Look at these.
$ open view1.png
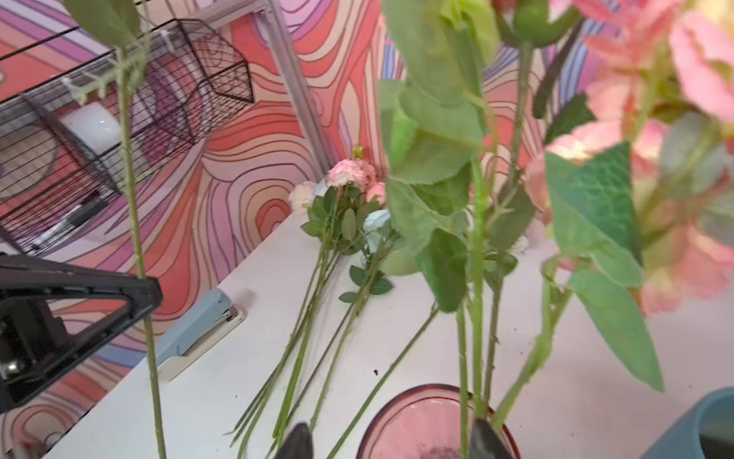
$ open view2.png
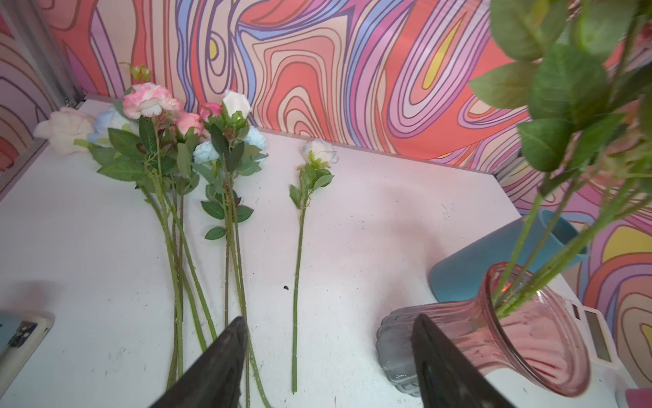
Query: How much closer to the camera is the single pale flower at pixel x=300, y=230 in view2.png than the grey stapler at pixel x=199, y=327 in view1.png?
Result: 6.7 inches.
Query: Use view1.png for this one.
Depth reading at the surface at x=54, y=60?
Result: 20.4 inches.
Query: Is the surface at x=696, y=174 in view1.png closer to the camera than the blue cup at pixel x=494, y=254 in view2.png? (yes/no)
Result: Yes.
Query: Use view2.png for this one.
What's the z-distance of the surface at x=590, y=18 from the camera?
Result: 6.0 inches.
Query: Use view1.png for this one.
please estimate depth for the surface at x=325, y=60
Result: 29.7 inches.
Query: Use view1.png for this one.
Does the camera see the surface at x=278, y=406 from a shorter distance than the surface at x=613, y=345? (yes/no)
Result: No.
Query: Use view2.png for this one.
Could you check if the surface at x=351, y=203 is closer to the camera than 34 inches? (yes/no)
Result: Yes.
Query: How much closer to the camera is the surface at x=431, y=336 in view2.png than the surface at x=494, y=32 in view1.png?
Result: 2.3 inches.
